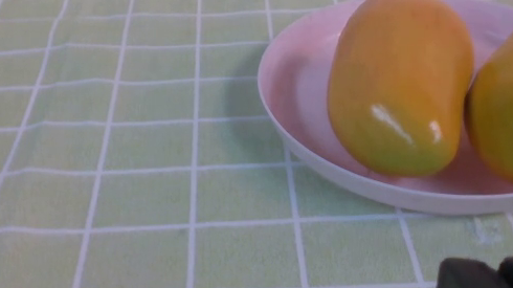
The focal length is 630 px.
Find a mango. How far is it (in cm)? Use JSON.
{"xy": [402, 61], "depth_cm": 28.1}
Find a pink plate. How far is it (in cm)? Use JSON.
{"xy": [295, 63], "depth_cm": 37.7}
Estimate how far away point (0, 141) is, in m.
0.343
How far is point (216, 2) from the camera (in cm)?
45.0
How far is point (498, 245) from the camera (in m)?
0.273
